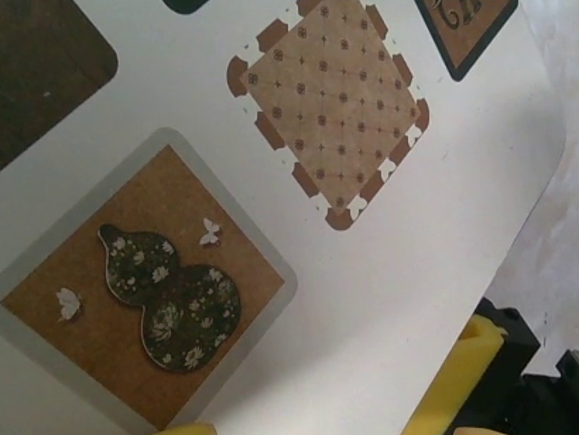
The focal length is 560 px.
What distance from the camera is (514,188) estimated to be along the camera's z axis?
0.146m

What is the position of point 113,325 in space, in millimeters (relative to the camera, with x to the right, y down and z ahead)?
(-26, 16, 85)

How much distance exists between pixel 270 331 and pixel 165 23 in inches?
2.15

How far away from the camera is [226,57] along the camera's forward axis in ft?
0.314

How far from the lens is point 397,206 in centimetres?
12.0

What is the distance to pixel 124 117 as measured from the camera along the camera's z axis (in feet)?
0.282

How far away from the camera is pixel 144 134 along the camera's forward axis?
0.288 ft

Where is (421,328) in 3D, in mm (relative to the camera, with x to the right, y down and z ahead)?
(31, 26, 125)

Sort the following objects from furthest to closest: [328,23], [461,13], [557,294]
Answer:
[557,294]
[461,13]
[328,23]

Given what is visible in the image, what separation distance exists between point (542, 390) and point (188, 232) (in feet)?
0.530

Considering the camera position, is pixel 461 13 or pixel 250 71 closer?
pixel 250 71

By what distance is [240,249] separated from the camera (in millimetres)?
98

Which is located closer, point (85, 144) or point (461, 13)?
point (85, 144)

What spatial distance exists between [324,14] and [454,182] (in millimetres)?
50

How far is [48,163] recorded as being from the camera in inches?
3.15

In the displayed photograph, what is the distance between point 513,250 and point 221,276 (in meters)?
0.240

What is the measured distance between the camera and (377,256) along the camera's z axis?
0.117 m

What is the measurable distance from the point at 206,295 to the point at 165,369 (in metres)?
0.013

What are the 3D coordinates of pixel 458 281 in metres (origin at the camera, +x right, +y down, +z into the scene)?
(0.041, 0.016, 0.133)

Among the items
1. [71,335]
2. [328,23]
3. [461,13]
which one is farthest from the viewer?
[461,13]

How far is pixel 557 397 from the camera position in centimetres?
19.2

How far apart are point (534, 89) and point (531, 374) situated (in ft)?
0.362

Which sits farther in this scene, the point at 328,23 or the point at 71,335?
the point at 328,23
